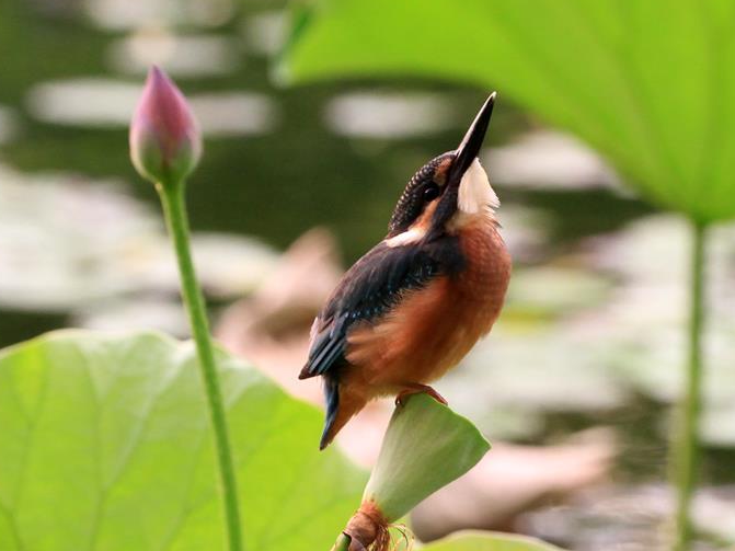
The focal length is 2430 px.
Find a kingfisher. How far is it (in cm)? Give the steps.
Pixel: (414, 287)
Opposite edges: (322, 448), (493, 93)
Apparent span = √((493 - 322)² + (448 - 93)²) = 394 px
True span ≈ 14.7 cm
Depth = focal length · true span / apparent span = 2430 · 14.7 / 394 = 90.7 cm
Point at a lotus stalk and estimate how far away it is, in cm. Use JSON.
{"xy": [169, 175], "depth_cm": 100.6}
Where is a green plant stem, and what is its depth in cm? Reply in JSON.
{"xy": [217, 426], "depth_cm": 101.1}
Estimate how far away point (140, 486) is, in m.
1.247
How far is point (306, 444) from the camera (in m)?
1.232
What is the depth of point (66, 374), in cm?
124.2
